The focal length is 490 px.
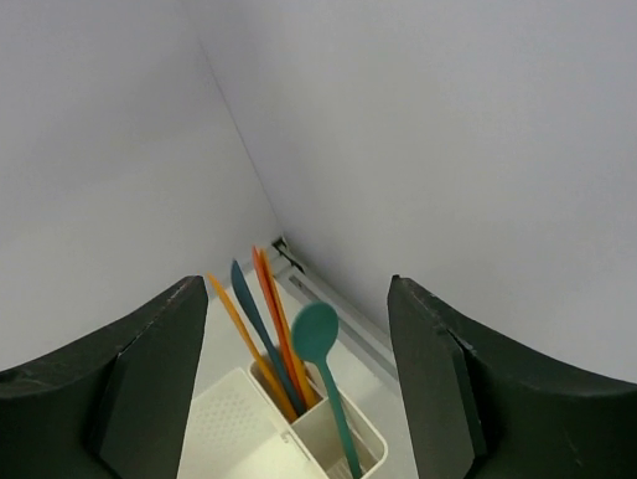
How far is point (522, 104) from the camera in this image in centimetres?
23.2

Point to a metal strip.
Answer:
[336,302]

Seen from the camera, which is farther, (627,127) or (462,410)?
(627,127)

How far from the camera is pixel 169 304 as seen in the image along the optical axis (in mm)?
114

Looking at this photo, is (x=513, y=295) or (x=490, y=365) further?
(x=513, y=295)

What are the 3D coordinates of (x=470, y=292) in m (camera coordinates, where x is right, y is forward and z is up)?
(0.116, 0.380, -0.040)

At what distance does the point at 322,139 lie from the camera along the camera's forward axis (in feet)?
1.385

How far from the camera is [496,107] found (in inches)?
9.68

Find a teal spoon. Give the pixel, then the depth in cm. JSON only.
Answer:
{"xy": [317, 339], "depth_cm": 34.9}

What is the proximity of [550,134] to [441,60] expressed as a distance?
68 millimetres

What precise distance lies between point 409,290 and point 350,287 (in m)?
0.473

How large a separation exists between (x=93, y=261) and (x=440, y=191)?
1.334 feet

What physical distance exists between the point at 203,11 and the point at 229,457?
0.425 meters

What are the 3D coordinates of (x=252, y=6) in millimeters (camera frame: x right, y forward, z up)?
(-53, 377, 185)

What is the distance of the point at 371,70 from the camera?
307 millimetres

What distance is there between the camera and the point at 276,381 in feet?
1.213

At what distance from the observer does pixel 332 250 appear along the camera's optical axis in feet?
1.879

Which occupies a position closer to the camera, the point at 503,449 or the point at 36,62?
the point at 503,449

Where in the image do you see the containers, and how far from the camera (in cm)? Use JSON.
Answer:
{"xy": [274, 451], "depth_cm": 47.1}

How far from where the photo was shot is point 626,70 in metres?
0.185
